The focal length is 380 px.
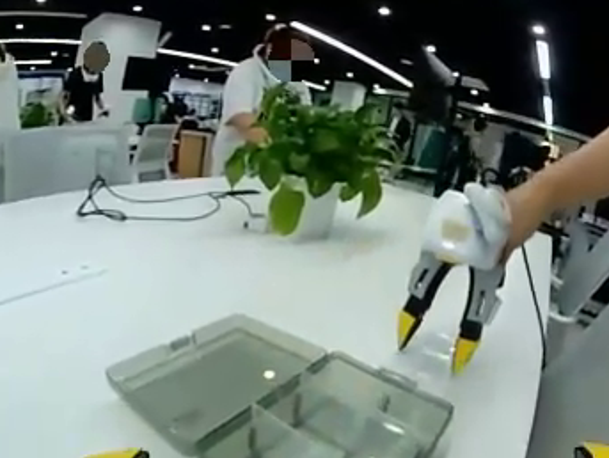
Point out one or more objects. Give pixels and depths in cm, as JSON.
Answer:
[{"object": "box", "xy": [295, 437], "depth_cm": 20.7}]

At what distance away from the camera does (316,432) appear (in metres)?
0.264

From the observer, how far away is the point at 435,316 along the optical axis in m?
0.502

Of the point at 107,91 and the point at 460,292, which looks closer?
the point at 460,292

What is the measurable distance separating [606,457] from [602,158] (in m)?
0.347

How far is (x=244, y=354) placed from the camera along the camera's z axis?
32.5 centimetres

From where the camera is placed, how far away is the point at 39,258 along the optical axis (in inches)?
19.70

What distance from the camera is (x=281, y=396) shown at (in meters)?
0.254

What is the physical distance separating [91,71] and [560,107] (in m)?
6.110

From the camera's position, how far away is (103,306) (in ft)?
1.326

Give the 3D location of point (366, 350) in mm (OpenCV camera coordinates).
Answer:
(68, 135, 396)

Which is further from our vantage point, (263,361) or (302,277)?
(302,277)

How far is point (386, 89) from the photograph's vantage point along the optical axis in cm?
527.4

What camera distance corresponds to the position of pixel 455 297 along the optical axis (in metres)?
0.583

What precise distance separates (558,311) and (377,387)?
3.896 ft

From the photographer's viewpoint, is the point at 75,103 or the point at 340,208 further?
the point at 75,103

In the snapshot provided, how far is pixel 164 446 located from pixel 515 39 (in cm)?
495.9

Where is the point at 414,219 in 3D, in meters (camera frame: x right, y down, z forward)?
(0.353, -0.037, 1.176)
